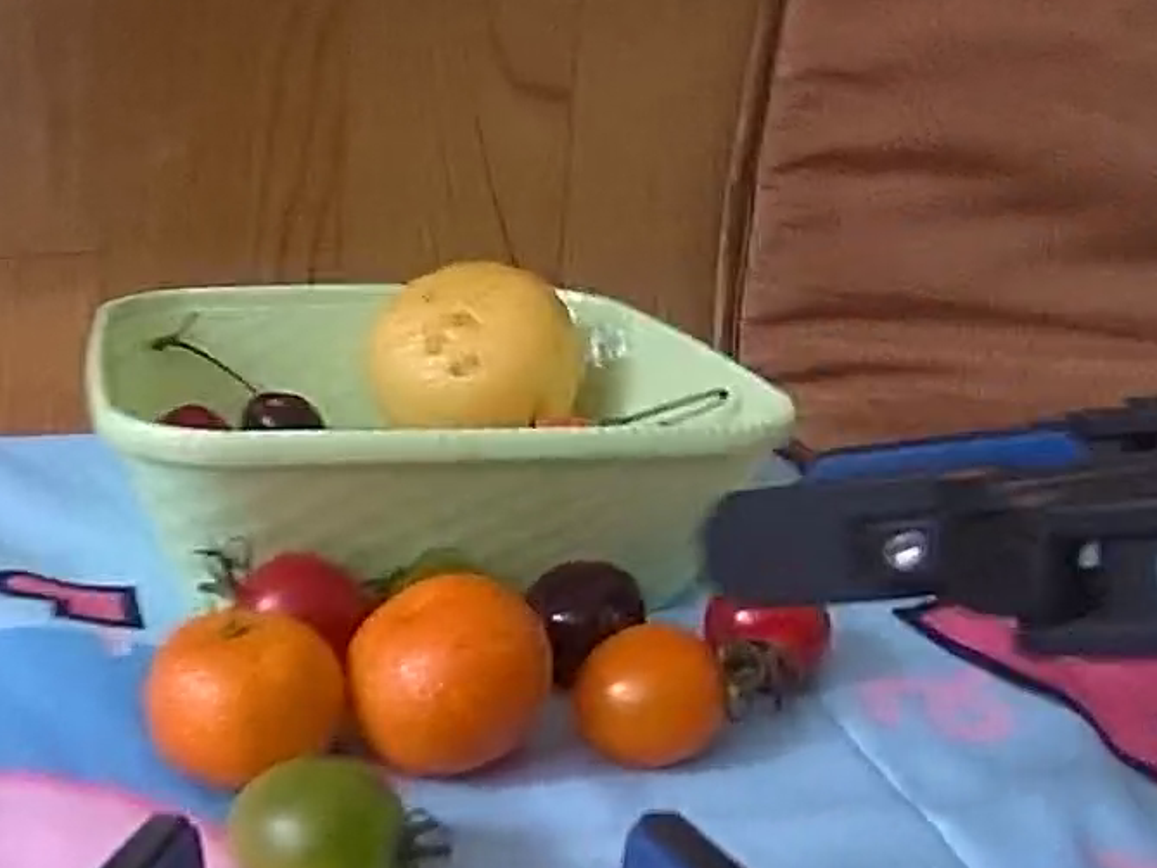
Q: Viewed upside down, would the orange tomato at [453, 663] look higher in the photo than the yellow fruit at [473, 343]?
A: yes
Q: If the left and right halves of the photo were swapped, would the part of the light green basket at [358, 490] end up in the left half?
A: no
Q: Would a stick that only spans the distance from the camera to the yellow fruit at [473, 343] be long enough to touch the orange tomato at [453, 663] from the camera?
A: yes
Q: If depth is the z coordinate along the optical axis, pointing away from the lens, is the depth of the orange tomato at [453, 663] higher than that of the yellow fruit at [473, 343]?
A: no
